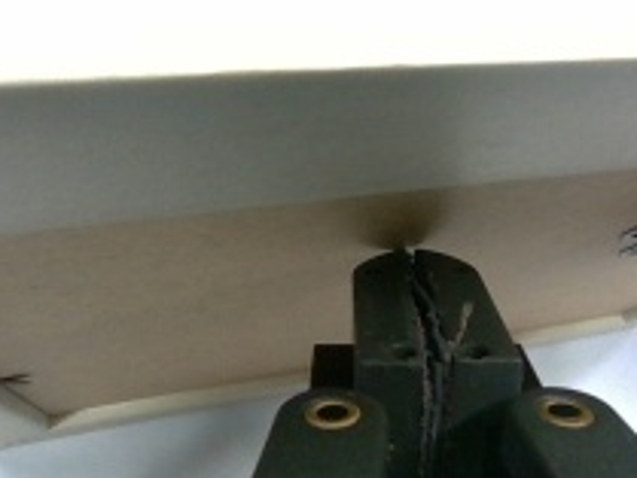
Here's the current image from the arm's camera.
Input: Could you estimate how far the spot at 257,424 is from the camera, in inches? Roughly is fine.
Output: Approx. 9 in
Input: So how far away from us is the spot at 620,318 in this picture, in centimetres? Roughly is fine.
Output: Approx. 26 cm
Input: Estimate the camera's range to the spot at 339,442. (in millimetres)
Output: Approx. 67 mm
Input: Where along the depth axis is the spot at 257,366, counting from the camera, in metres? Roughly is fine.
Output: Approx. 0.21 m
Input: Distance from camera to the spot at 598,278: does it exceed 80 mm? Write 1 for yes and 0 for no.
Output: 1
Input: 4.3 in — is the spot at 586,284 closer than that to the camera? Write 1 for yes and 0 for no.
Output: 0
